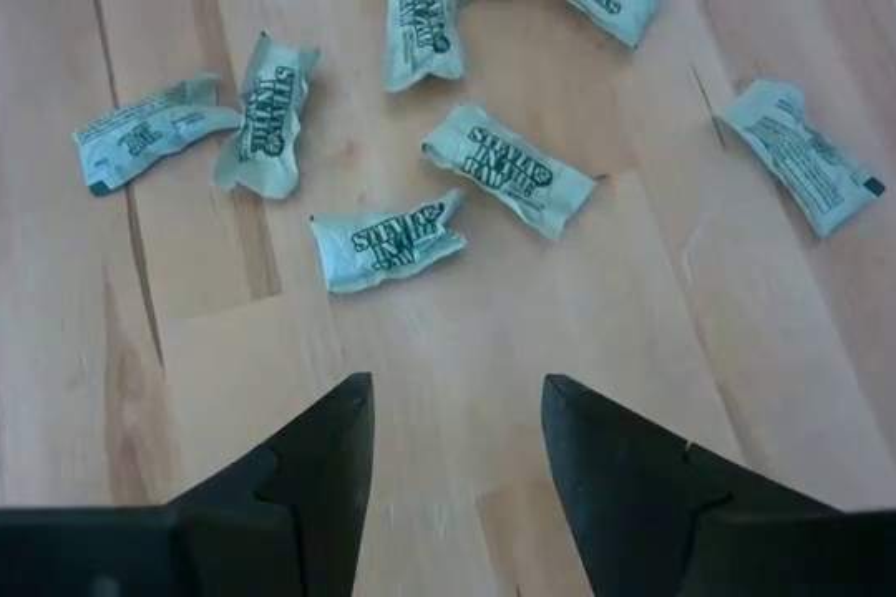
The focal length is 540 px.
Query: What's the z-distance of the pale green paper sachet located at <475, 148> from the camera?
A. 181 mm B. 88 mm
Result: A. 181 mm
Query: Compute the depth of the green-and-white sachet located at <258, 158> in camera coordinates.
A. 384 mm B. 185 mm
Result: B. 185 mm
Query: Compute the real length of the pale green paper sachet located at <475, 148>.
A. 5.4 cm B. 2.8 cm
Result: A. 5.4 cm
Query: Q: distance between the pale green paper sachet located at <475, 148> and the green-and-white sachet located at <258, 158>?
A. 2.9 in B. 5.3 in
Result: A. 2.9 in
